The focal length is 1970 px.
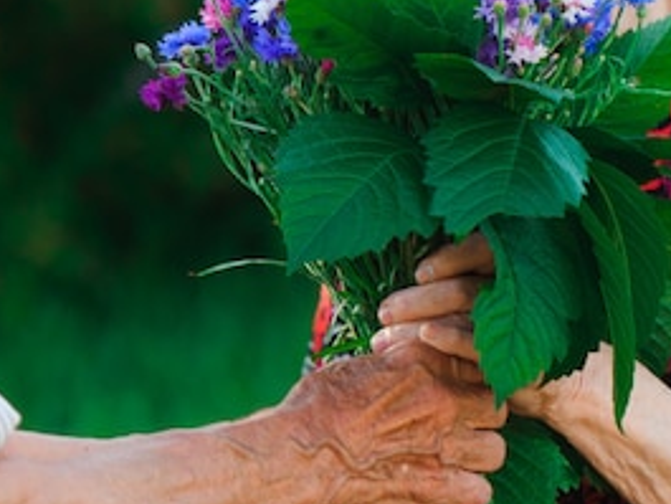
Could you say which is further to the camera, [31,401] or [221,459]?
[31,401]

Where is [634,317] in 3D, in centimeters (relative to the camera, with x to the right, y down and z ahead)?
(30, 7, 201)

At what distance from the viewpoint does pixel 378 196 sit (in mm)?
1985

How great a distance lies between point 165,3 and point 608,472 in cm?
377

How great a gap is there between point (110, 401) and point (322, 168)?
3.83 m

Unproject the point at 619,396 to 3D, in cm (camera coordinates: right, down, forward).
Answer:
(30, 15, 206)

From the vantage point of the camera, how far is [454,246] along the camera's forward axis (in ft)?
7.01

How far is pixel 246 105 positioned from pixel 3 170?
13.3ft

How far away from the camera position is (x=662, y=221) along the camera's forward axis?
2098mm

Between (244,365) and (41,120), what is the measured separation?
1051 millimetres

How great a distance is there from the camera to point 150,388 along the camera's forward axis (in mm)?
5905

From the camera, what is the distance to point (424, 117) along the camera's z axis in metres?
2.10

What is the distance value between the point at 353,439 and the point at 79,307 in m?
4.46

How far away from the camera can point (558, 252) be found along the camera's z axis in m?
2.04

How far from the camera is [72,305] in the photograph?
653 cm

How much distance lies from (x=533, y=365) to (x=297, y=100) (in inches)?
15.4

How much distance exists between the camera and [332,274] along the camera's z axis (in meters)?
2.29

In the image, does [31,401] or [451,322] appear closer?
[451,322]

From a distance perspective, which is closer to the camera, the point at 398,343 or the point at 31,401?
the point at 398,343

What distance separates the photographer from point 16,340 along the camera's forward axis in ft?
20.3

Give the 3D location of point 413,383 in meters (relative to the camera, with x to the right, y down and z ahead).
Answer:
(0.09, 0.15, 2.20)
